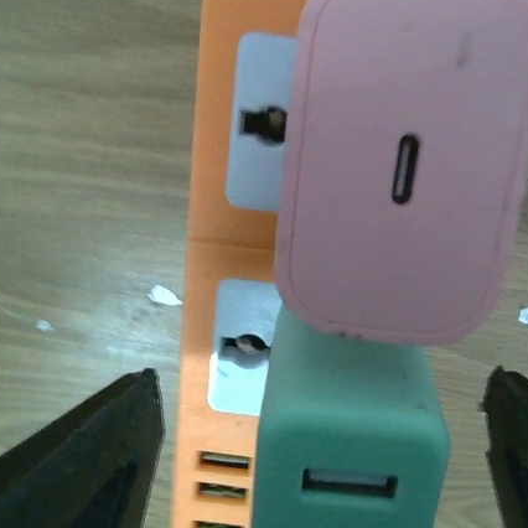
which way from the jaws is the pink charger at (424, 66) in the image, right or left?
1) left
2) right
2)
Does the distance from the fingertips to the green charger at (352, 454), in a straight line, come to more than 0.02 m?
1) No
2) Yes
2)
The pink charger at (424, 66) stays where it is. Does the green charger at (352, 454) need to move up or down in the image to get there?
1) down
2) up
2)
